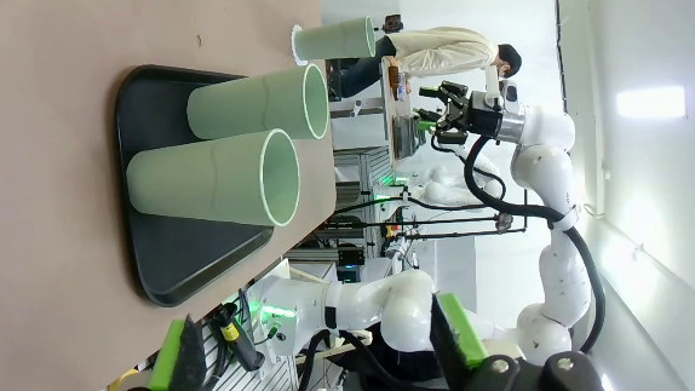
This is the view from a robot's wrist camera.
[INFO] required jaw opening for the cup seen at column 242, row 179: 7.0 cm.
[INFO] closer to camera (the cup seen at column 242, row 179 vs the black tray seen at column 181, row 254): The cup.
[INFO] direct distance the black tray seen at column 181, row 254–the cup seen at column 242, row 179: 21.2 cm.
